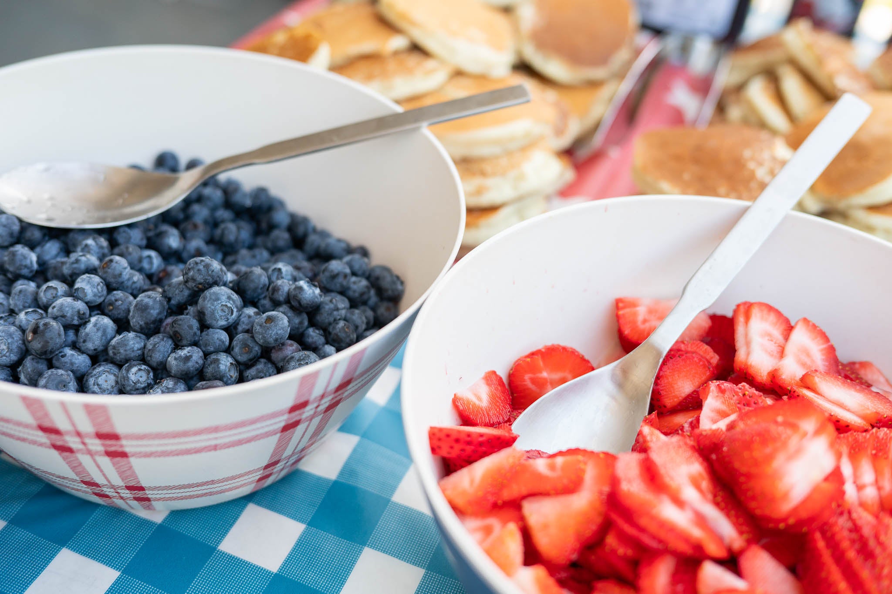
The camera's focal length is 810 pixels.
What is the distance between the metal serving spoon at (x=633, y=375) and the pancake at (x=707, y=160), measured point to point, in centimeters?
21.6 centimeters.

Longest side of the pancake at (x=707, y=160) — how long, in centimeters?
8.7 centimeters.

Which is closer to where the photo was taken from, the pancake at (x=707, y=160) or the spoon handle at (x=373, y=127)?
The spoon handle.

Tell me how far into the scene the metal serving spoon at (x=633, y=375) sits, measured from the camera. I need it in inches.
11.0 inches.

